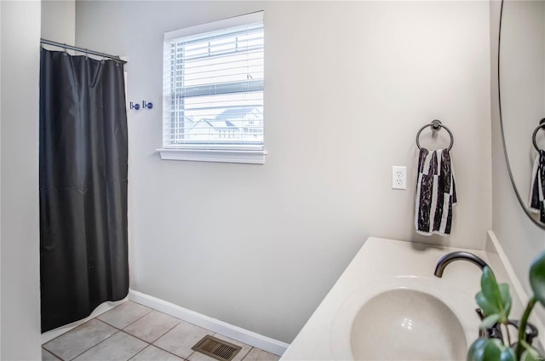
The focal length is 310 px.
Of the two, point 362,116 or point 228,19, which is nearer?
point 362,116

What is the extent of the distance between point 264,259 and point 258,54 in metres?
1.37

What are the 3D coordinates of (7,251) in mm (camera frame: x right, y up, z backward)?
(-1252, -336, -1458)

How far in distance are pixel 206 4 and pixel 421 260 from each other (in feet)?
7.03

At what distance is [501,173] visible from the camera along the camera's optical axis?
1.19 metres

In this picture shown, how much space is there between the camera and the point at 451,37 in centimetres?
149

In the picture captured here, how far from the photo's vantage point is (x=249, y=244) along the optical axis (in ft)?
7.02

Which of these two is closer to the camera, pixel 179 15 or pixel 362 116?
pixel 362 116

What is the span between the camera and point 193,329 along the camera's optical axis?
233cm

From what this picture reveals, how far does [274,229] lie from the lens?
2.04 meters

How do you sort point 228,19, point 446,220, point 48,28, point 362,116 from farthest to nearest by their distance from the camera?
point 48,28 → point 228,19 → point 362,116 → point 446,220

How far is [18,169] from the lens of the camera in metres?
1.51

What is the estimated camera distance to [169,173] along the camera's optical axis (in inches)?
96.7

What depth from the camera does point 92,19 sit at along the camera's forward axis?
2797 mm

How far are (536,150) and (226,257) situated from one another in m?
1.91

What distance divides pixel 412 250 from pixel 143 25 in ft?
8.39

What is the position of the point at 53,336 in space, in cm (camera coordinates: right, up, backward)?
(-159, -113, -223)

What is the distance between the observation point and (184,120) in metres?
2.41

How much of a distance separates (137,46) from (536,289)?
2.90 metres

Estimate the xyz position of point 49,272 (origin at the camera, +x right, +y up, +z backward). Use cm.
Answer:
(-158, -66, -220)

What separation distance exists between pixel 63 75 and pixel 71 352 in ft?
6.29

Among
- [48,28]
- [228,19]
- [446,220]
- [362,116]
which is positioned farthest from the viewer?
[48,28]
